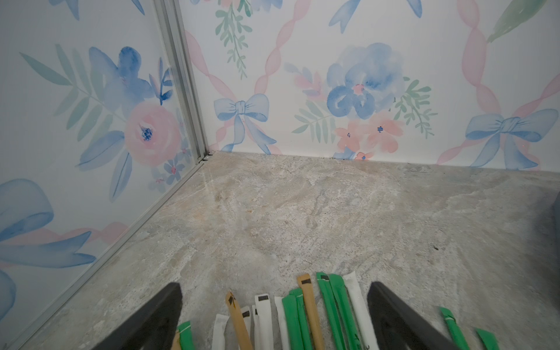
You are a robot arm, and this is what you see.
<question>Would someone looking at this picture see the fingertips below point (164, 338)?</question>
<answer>no</answer>
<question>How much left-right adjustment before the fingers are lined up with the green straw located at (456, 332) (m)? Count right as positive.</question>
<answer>+0.160</answer>
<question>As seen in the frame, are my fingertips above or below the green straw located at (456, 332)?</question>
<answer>above</answer>
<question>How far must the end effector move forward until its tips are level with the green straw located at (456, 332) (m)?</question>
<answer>0.035</answer>
